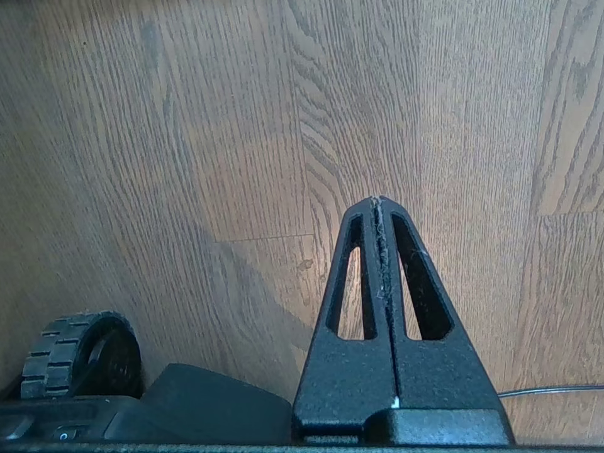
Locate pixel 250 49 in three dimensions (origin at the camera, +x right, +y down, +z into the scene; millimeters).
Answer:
(-50, -174, 404)

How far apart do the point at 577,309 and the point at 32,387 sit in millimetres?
625

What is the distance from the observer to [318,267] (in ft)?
1.616

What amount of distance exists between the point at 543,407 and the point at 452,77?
1.564 feet

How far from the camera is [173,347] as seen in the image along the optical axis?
566mm

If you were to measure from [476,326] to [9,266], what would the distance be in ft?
1.941

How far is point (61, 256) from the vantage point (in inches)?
20.65

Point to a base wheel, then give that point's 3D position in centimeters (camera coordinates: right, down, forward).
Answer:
(83,355), at (-23.4, 14.0, 46.1)

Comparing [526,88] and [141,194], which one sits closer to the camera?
[526,88]

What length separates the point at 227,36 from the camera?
1.318ft

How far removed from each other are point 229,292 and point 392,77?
31.9 centimetres

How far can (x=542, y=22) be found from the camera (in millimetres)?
361

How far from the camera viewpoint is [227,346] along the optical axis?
55.6 cm

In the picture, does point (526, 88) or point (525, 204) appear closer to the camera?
point (526, 88)

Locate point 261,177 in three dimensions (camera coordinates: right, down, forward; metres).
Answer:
(-0.044, -0.055, 0.456)

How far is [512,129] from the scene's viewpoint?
402 millimetres

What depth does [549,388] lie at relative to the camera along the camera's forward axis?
1.729 feet

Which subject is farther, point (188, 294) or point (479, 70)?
point (188, 294)
